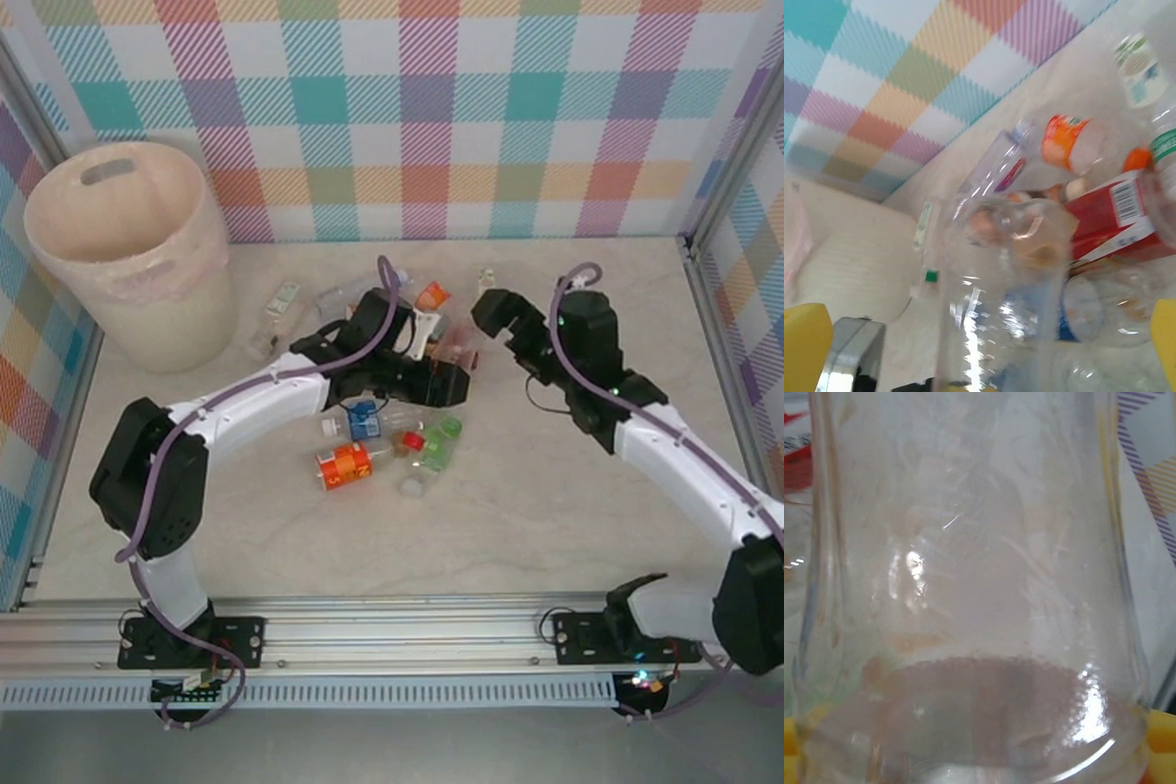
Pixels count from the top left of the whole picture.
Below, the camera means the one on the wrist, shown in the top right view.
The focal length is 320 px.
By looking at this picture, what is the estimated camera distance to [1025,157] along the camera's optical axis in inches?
16.34

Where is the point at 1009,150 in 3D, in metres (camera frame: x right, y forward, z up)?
(0.038, 0.410, 0.058)

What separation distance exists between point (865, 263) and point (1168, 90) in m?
0.47

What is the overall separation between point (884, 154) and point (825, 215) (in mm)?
237

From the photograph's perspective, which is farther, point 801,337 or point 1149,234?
point 1149,234

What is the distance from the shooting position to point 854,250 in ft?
1.68

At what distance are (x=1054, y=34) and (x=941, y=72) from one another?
181 millimetres

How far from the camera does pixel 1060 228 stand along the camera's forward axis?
280mm

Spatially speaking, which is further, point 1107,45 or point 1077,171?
point 1107,45

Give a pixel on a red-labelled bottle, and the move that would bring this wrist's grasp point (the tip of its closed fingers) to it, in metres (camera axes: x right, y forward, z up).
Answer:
(1119, 212), offset (0.105, 0.153, 0.022)

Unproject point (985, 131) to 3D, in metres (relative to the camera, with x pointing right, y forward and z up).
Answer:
(0.009, 0.551, 0.111)

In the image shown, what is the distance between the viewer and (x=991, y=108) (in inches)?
22.93

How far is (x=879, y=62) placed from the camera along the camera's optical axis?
49.4 cm

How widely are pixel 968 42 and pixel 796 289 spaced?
43.6 cm

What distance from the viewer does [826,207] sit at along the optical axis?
1.681 ft

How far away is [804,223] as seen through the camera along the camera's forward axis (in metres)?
0.46

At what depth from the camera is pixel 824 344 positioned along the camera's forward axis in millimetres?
91

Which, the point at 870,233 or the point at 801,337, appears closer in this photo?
the point at 801,337
